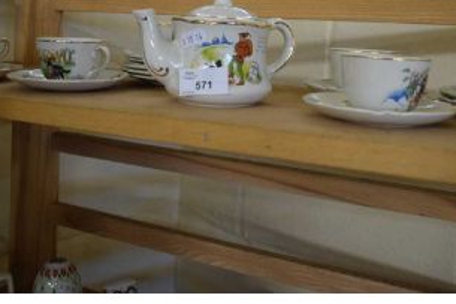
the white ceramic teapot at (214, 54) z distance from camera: 59.5 centimetres
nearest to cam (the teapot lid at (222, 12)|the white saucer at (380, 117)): the white saucer
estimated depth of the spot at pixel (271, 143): 52.4 centimetres
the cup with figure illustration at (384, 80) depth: 55.5 centimetres
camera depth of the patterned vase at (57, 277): 80.6 centimetres
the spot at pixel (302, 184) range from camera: 71.9 centimetres
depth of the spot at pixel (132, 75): 72.1 centimetres
